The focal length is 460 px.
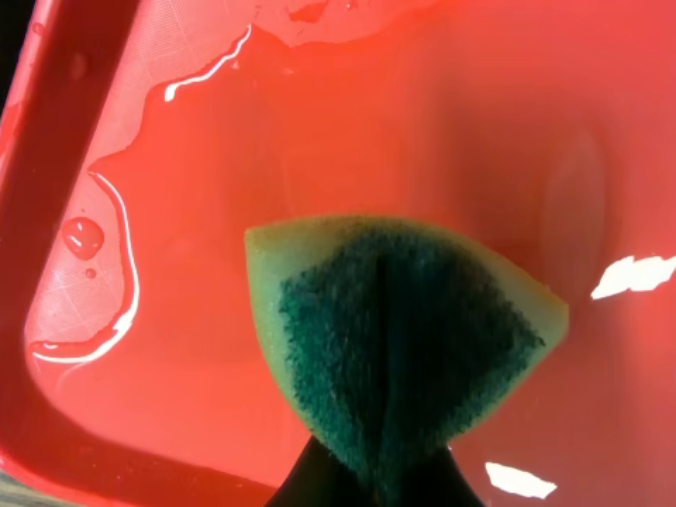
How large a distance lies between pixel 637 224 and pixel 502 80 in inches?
2.66

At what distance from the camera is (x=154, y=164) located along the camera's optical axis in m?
0.13

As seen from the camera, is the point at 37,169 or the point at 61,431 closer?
the point at 37,169

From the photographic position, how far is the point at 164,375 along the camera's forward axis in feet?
0.51

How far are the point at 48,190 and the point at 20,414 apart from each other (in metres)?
0.07

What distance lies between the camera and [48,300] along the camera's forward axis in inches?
5.73

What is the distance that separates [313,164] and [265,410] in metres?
0.09

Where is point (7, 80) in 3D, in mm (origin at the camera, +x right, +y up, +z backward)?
(-86, 45, -127)

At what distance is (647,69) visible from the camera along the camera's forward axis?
12.8 centimetres

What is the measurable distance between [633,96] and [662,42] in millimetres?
18

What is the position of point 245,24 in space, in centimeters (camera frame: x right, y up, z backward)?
(-2.4, 6.1, -12.3)

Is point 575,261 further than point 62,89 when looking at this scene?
Yes

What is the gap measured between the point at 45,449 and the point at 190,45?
13.2cm

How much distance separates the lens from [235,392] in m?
0.16

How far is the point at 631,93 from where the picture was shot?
12.9 cm

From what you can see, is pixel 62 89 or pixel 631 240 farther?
pixel 631 240

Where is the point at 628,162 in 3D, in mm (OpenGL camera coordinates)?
(92, 29, -136)

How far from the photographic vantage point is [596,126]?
132 mm

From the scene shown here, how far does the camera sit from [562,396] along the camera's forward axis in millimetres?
161

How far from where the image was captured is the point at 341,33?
0.408 feet

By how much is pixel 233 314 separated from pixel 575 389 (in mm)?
125
